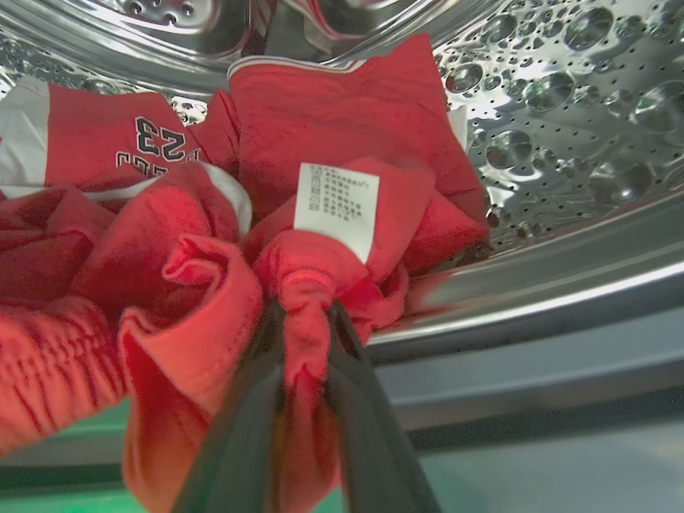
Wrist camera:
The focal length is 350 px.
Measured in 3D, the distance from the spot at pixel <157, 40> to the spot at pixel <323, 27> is 128 millimetres.
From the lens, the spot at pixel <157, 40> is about 249 millimetres away.
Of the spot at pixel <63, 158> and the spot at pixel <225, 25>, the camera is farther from the spot at pixel <225, 25>.
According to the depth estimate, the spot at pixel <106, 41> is 234 millimetres from the camera.
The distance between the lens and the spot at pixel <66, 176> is 161 millimetres.
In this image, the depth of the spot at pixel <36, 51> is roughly 207 millimetres.
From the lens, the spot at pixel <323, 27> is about 283 millimetres away.
